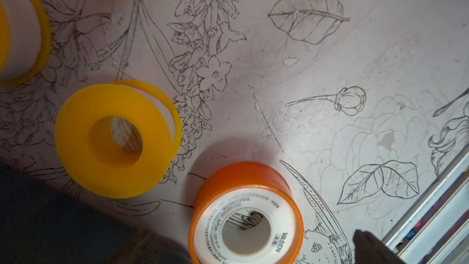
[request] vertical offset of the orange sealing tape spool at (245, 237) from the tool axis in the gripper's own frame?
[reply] 0.053 m down
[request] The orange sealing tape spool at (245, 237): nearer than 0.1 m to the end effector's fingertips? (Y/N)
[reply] Y
